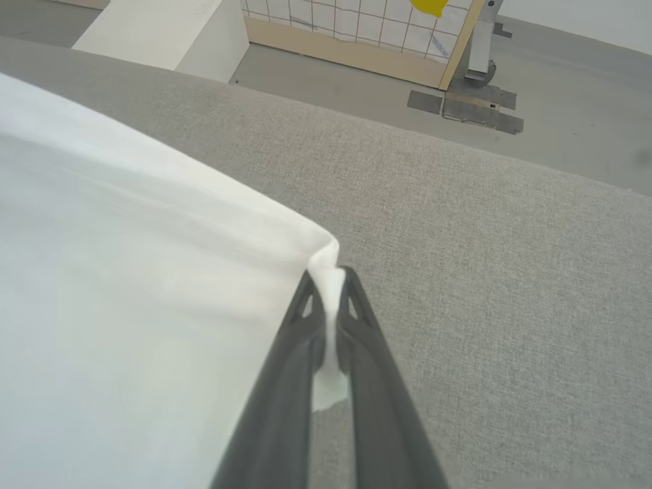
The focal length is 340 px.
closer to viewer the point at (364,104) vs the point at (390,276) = The point at (390,276)
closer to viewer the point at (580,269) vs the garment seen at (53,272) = The garment seen at (53,272)
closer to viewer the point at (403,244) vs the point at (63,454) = The point at (63,454)
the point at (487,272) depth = 21.6 cm
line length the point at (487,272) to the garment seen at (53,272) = 25.9 cm
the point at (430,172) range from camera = 24.5 cm
